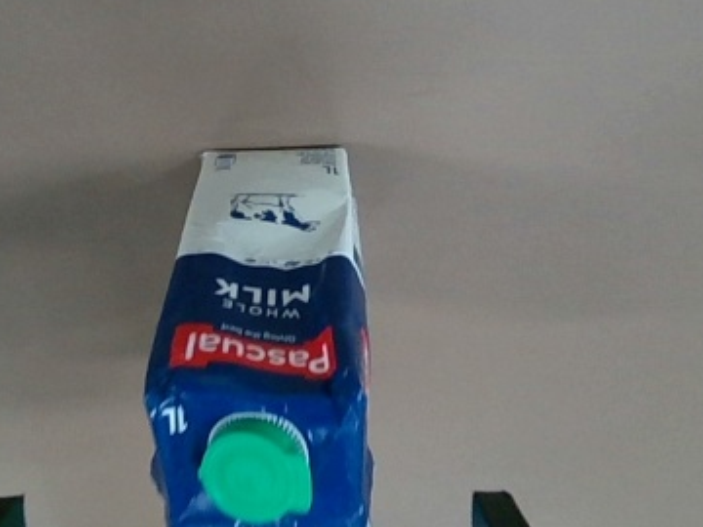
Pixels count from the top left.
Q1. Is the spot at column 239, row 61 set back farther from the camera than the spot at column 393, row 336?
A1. no

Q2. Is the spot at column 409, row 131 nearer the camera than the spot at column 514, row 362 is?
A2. yes

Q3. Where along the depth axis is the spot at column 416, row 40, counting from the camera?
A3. Somewhere near 371 millimetres.

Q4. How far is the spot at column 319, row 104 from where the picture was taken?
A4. Approximately 383 millimetres.

